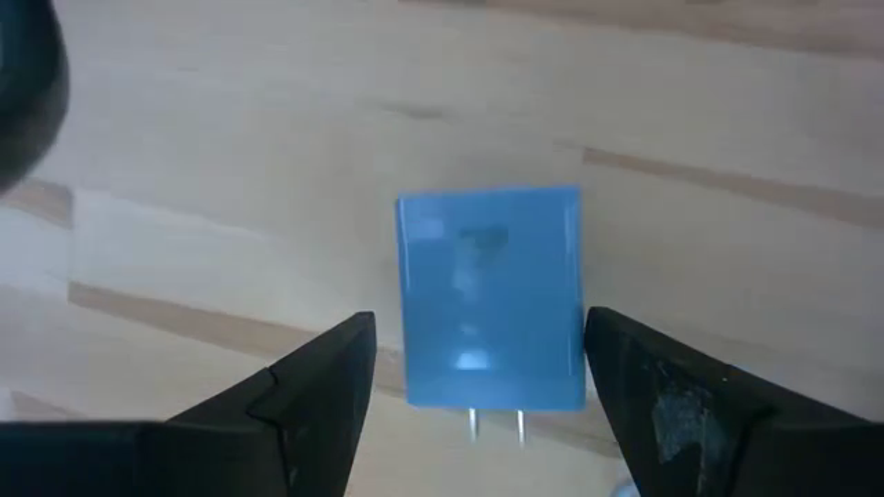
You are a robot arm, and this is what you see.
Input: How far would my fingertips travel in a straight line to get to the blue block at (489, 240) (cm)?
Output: 2.5 cm.
